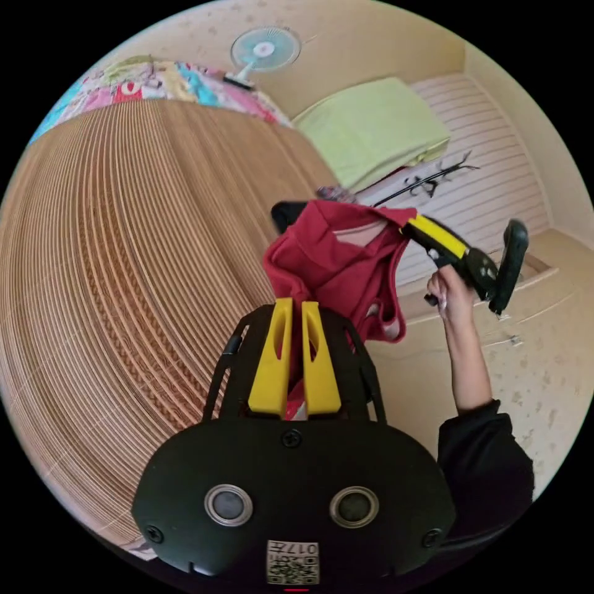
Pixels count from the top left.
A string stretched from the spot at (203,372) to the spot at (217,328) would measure 3.4 inches.
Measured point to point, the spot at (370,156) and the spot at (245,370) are 87.9 inches apart.
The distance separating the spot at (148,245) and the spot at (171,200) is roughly 4.9 inches.
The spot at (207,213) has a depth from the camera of 13.4 inches.
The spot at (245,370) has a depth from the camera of 2.9 inches.
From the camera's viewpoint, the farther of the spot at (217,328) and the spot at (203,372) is the spot at (217,328).
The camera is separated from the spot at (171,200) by 10.9 inches.
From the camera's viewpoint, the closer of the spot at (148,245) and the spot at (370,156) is the spot at (148,245).
